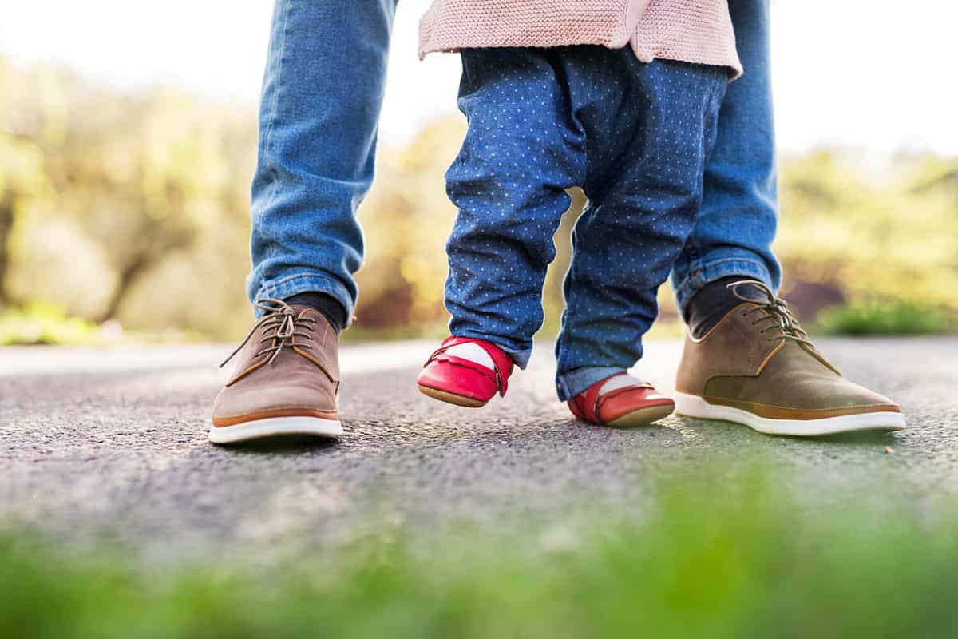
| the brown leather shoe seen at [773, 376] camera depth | 108 centimeters |
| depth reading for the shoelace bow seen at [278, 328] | 106 centimeters |
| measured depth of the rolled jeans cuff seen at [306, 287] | 110 centimeters |
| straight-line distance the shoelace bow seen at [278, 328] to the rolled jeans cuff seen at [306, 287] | 6 centimeters |
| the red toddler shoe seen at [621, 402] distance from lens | 110 centimeters |
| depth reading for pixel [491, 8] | 106 centimeters |
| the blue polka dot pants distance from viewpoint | 106 centimeters |
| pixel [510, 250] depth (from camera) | 107 centimeters |
